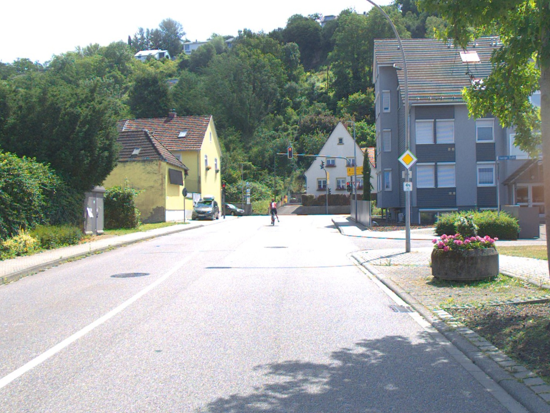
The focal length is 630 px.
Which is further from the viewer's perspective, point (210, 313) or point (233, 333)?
point (210, 313)

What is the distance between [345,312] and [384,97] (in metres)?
37.0

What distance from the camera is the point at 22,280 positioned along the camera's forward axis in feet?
47.1

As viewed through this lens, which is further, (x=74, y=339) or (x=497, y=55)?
(x=497, y=55)

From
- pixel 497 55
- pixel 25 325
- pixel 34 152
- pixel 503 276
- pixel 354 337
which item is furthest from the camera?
pixel 34 152

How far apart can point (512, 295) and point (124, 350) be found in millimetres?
5903

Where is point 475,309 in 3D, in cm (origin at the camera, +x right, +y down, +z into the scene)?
(278, 137, 864)

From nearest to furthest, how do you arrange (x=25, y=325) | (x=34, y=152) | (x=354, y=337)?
(x=354, y=337)
(x=25, y=325)
(x=34, y=152)

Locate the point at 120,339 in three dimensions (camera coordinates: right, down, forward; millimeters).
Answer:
(-1746, 1427, 7205)

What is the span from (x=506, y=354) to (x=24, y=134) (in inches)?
864

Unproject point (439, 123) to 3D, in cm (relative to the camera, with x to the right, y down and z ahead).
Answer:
(1044, -500, 3937)

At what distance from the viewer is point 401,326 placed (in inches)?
303

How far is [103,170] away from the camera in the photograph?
2692 centimetres

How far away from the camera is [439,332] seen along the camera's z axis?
740cm

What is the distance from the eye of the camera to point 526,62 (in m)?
7.83

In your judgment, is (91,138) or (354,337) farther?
(91,138)

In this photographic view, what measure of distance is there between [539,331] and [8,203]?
17060mm

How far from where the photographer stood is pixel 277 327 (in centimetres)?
769

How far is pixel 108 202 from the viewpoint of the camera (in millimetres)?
32843

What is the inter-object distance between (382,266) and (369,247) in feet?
22.0

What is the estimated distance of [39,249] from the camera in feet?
68.5

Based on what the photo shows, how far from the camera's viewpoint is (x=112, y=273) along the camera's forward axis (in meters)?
14.6

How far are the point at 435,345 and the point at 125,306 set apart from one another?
5318 mm
